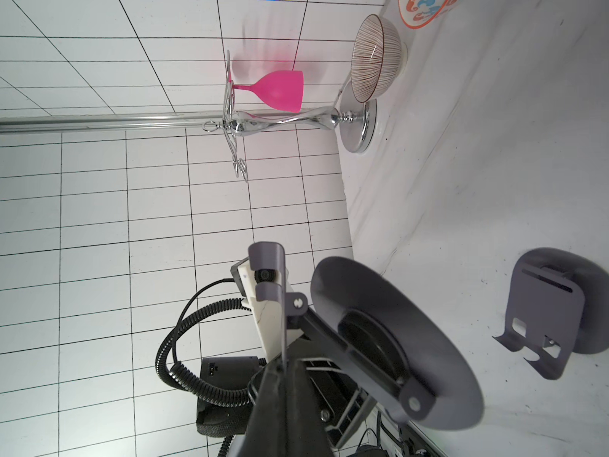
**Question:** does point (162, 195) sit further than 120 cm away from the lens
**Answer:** no

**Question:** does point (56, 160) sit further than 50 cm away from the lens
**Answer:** yes

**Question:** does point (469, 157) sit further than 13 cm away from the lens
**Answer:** yes

